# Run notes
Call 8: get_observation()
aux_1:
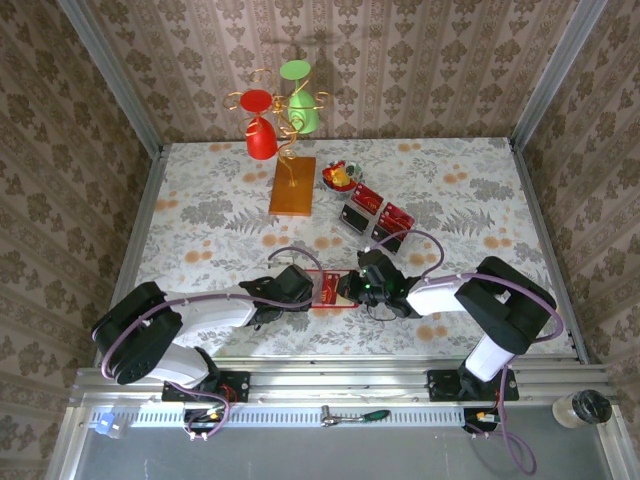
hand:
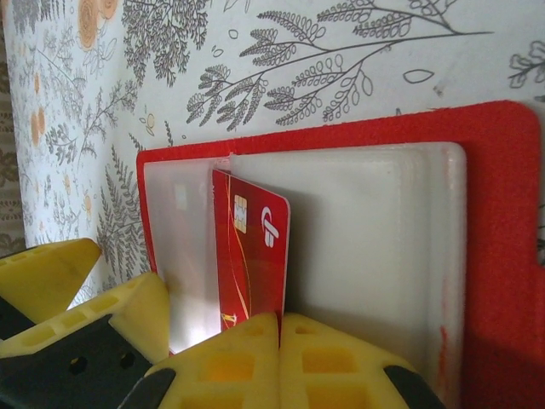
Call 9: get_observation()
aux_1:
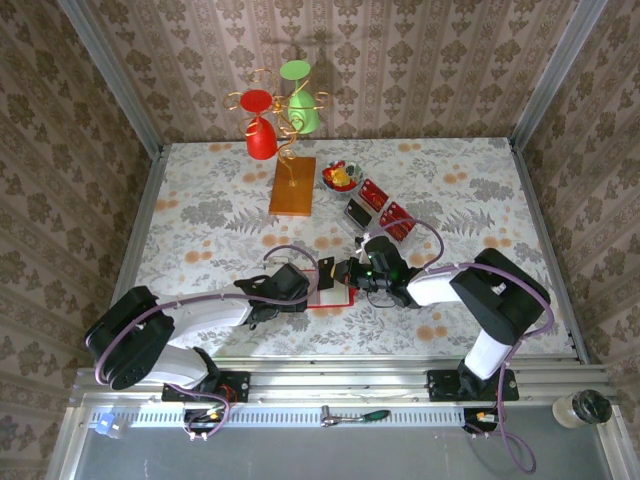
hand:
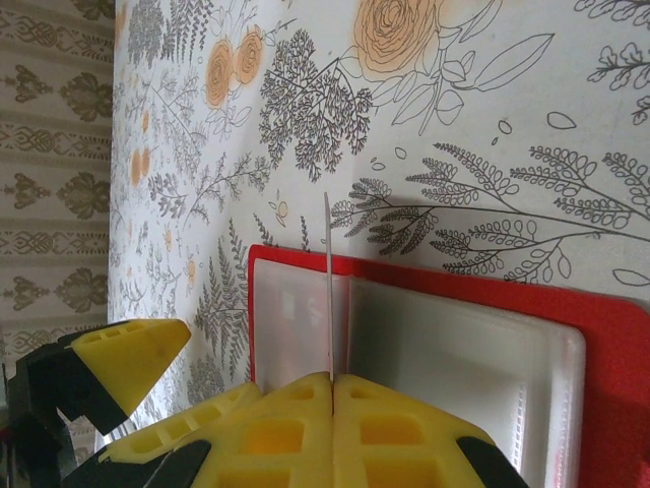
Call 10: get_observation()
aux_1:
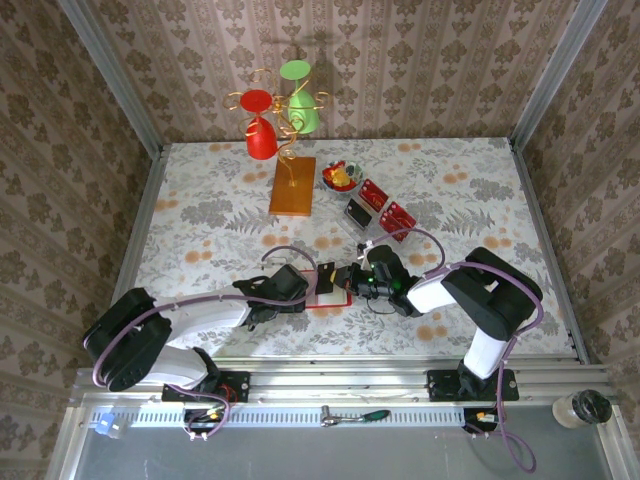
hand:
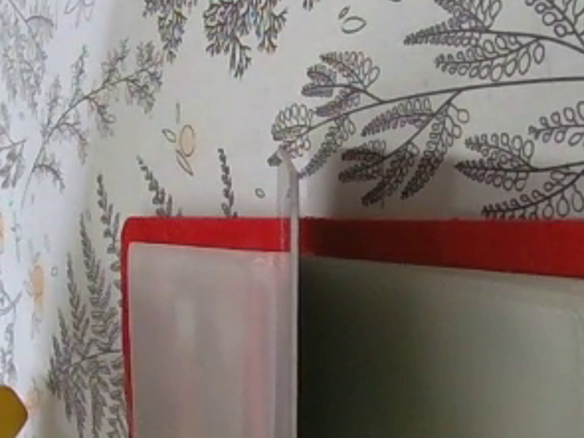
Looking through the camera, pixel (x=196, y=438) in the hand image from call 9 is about 6.4 cm away.
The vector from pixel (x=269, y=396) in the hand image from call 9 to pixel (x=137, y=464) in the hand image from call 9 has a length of 8.6 cm.
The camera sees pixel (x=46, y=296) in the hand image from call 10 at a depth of 26.9 cm.
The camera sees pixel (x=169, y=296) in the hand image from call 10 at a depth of 16.1 cm.
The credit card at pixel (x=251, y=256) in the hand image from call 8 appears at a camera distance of 10.5 cm.
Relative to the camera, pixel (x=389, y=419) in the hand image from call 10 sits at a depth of 11.3 cm.
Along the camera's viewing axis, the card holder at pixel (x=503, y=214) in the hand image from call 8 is 6.2 cm out.
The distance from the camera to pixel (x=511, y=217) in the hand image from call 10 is 10.1 cm.
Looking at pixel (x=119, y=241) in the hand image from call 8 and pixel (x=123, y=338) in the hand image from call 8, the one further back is pixel (x=119, y=241) in the hand image from call 8.
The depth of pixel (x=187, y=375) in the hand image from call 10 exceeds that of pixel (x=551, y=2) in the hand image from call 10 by 6.2 cm.
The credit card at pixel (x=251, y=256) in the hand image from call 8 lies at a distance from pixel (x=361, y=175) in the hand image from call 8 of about 4.5 cm.
